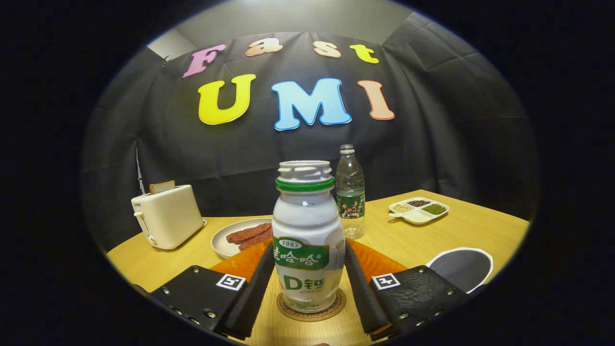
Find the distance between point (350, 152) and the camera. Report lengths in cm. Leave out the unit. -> 32.7
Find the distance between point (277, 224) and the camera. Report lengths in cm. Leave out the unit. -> 10.0
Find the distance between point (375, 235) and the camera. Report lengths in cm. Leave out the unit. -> 33.3
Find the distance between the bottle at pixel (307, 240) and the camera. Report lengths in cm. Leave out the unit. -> 9.1
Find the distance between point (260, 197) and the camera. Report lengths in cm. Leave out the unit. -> 65.3
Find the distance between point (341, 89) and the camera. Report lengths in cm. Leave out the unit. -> 66.5
